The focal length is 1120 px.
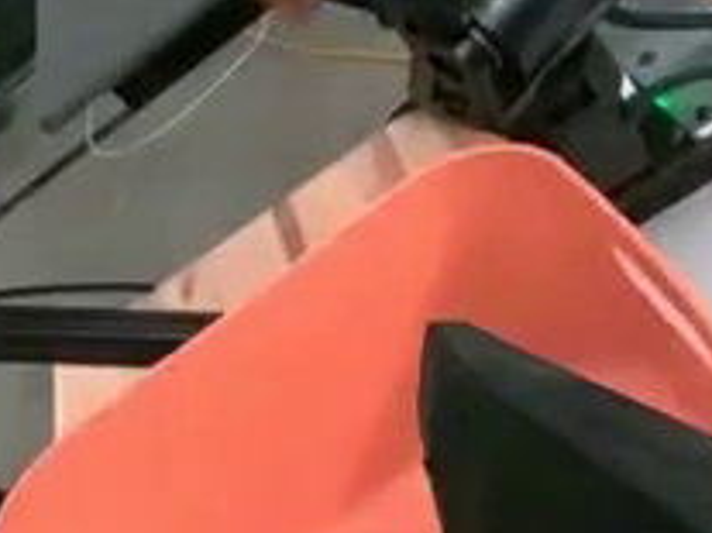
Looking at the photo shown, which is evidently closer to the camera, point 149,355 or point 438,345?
point 438,345

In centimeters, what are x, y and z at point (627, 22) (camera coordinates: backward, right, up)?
(-57.5, 12.6, 11.9)

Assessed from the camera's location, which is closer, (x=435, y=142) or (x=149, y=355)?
(x=149, y=355)

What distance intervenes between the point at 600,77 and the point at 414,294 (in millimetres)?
143

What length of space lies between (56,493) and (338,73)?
2007 mm

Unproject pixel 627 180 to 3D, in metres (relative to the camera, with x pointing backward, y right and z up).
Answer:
(-0.529, 0.114, 0.039)

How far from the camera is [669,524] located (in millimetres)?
76

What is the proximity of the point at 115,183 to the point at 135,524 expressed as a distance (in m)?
2.243

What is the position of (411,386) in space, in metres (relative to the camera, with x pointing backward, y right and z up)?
(-0.482, 0.020, -0.049)

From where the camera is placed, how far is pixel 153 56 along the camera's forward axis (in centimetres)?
83.4

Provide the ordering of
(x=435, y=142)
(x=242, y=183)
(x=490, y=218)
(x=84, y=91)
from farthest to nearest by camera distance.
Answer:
(x=242, y=183) → (x=84, y=91) → (x=435, y=142) → (x=490, y=218)

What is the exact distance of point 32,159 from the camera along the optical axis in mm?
3001

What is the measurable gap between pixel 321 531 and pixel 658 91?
0.247 meters

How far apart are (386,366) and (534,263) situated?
0.073m

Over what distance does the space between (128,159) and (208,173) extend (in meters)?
0.361

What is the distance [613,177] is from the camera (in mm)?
531

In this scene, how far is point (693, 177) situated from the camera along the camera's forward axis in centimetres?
52.5

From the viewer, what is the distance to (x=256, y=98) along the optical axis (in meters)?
2.525

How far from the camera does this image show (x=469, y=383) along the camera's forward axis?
9.9 centimetres

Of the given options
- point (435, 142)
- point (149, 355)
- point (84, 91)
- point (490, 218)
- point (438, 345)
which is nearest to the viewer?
point (438, 345)

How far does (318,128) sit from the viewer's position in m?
2.293

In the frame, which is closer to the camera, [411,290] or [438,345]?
[438,345]

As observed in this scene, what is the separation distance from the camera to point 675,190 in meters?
0.528
